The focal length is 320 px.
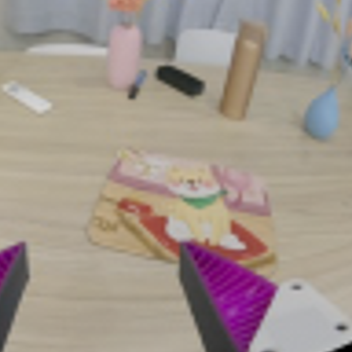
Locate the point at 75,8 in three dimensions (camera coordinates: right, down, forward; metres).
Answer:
(-0.371, -0.642, 1.074)

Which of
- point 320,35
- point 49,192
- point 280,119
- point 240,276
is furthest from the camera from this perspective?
point 320,35

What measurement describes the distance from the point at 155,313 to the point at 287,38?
1.395m

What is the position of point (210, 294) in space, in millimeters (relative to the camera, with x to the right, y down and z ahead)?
(15, 45, 116)

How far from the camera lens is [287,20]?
48.97 inches

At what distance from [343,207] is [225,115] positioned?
328 millimetres

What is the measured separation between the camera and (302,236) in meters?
0.469

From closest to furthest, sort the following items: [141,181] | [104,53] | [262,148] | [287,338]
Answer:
[287,338]
[141,181]
[262,148]
[104,53]

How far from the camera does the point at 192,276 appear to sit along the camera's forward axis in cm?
14.1

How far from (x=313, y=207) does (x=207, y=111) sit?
12.59 inches

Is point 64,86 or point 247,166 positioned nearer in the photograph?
point 247,166

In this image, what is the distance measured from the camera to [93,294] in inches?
12.95

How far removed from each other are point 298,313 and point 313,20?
4.877ft

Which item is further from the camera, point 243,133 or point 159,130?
point 243,133

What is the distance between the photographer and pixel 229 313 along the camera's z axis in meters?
0.110

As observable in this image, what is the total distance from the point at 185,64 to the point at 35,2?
2.061ft

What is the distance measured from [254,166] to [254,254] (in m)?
0.205

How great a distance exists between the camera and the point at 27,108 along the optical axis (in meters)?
0.572

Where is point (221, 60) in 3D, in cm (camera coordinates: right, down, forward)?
(21.5, -49.1, 133.3)

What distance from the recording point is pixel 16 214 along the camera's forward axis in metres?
0.380

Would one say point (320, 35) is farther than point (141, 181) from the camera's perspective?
Yes

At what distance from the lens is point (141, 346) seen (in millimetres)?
298

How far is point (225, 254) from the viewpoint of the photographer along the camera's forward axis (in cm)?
41.1
